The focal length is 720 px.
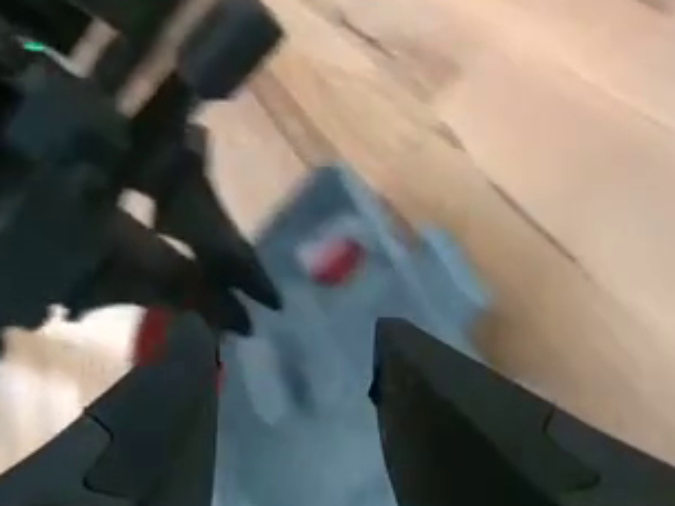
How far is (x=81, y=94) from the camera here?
194mm

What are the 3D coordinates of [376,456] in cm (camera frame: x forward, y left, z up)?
(26.6, -1.3, -7.3)

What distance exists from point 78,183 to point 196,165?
0.066m

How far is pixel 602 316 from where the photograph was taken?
24.1 cm

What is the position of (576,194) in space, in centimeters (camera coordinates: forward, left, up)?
(26.5, -8.2, 2.1)

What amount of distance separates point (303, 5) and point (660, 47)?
0.246 metres

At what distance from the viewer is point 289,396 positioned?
303 millimetres

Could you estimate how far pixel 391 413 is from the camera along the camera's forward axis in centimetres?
9.9

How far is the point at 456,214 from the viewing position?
0.983 feet

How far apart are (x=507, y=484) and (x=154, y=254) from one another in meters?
0.228

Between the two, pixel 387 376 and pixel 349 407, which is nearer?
pixel 387 376

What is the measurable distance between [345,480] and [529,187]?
0.419ft

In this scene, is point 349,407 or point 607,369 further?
point 349,407

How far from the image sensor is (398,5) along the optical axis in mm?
383

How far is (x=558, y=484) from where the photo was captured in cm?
6.5

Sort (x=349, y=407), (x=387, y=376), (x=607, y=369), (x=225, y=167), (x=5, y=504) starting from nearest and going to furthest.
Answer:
(x=5, y=504) → (x=387, y=376) → (x=607, y=369) → (x=349, y=407) → (x=225, y=167)

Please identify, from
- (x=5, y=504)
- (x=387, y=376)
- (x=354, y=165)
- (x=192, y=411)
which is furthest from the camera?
(x=354, y=165)

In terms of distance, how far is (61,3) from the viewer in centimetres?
56.5

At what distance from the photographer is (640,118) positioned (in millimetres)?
260

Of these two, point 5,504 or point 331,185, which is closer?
point 5,504

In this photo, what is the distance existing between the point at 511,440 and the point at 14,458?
0.498m

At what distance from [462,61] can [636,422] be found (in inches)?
6.93

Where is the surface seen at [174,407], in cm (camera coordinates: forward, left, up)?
(7.4, 1.7, -1.6)
